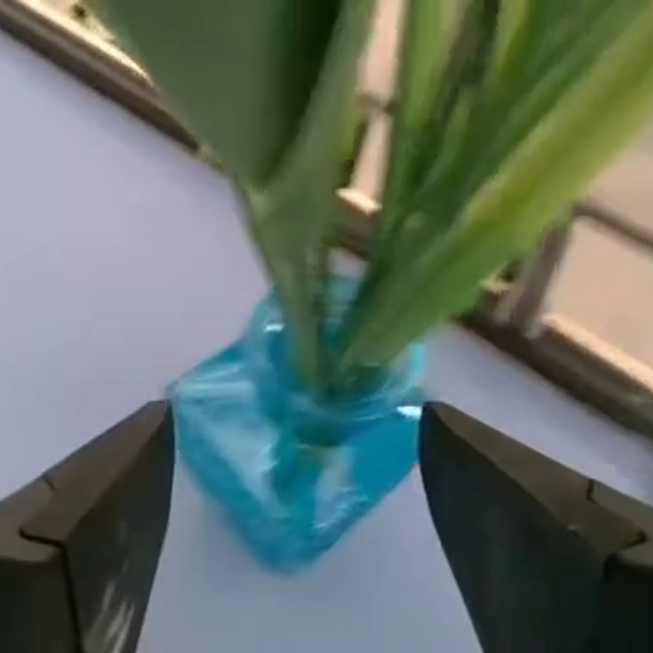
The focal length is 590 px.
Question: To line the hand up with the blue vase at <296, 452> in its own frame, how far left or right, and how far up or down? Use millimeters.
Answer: 4mm right, 36mm down

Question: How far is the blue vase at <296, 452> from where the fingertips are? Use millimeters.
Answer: roughly 60mm

